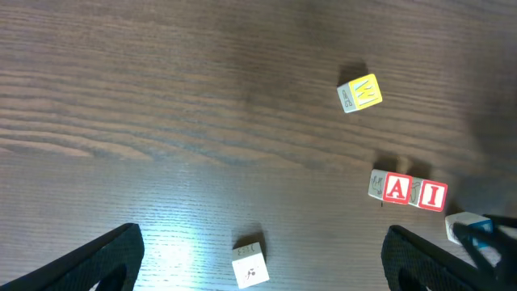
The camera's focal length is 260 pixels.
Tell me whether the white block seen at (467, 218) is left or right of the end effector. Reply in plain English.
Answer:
Compared with the jaws, the white block seen at (467, 218) is off to the right.
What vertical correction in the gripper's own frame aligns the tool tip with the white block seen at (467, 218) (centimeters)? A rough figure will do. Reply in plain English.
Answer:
The gripper's vertical error to the white block seen at (467, 218), expressed in its own frame, is 13 cm down.
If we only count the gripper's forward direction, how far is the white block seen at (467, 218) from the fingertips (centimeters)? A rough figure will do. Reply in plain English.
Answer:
Moving straight along its axis, the tool tip reaches the level of the white block seen at (467, 218) after 16 cm.
